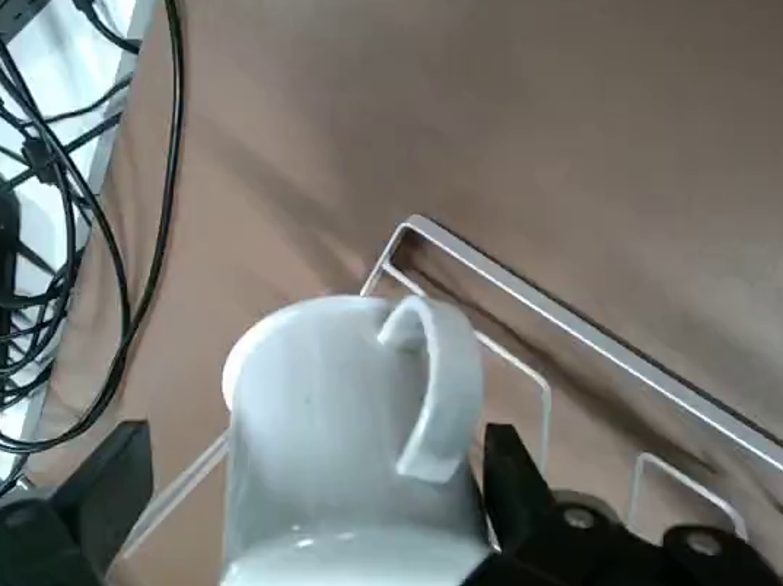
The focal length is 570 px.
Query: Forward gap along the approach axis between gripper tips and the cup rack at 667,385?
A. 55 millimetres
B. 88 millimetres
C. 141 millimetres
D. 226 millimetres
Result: B
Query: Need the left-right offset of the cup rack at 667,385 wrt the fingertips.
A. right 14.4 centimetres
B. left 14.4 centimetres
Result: A
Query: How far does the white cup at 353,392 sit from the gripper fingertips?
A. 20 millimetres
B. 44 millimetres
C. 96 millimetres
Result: A
